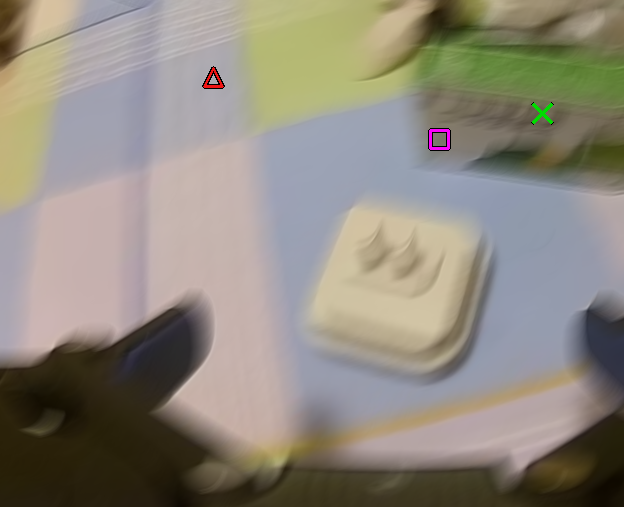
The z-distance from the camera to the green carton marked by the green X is 22.2 centimetres.
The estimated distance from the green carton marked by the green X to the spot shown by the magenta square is 5.4 centimetres.
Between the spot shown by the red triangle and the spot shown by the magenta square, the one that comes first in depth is the spot shown by the magenta square.
